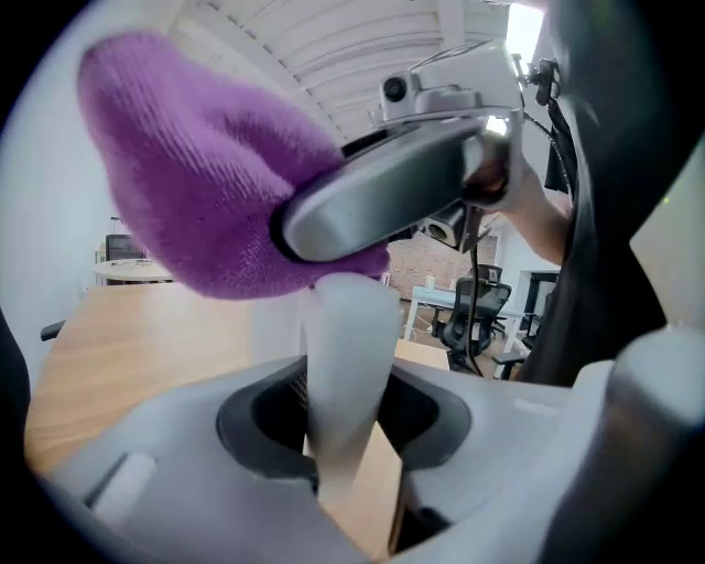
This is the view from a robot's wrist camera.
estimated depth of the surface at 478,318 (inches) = 48
